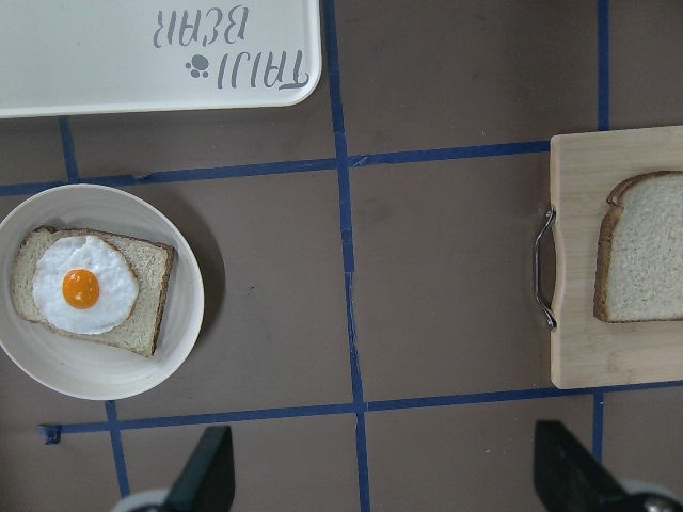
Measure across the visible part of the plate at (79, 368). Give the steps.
Physical span ~ 19.9 cm
Edge pixels: (101, 186), (101, 399)
Apparent span = 399 - 186 = 213 px
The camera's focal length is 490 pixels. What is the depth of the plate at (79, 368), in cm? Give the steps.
Depth = focal length * physical span / apparent span = 490 * 19.9 / 213 = 45.8 cm
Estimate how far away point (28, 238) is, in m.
0.443
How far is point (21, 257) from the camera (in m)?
0.445
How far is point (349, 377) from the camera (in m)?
0.484
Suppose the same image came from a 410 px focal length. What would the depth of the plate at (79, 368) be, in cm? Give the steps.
Depth = focal length * physical span / apparent span = 410 * 19.9 / 213 = 38.3 cm
